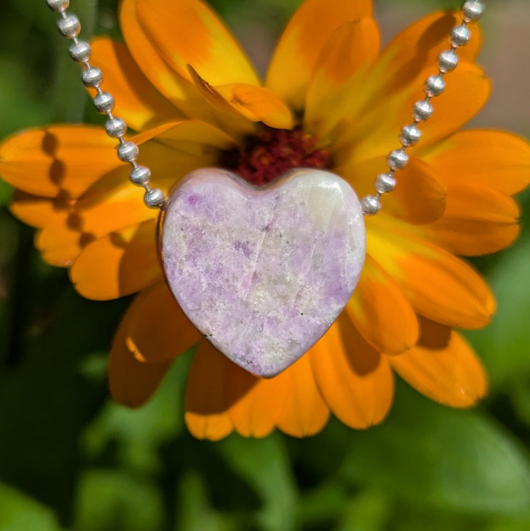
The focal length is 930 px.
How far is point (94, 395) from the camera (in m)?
0.138
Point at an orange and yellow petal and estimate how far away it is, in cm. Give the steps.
Pixel: (117, 201)
Edge pixels: (42, 252), (208, 146)
Span in the image = √((208 - 42)² + (252 - 146)²) = 197 px
Actual span ≈ 2.1 cm
Depth = focal length × actual span / span in the image = 930 × 2.1 / 197 = 9.9 cm
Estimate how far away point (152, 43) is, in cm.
9.4
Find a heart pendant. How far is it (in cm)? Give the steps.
Pixel: (262, 260)
Edge pixels: (162, 257), (362, 262)
Span in the image = √((362 - 162)² + (262 - 257)²) = 200 px
Actual span ≈ 2.0 cm
Depth = focal length × actual span / span in the image = 930 × 2.0 / 200 = 9.3 cm
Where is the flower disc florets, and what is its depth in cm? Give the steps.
Pixel: (274, 155)
Edge pixels: (219, 162), (325, 149)
Span in the image = √((325 - 219)² + (162 - 149)²) = 107 px
Actual span ≈ 1.2 cm
Depth = focal length × actual span / span in the image = 930 × 1.2 / 107 = 10.4 cm
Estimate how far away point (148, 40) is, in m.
0.094
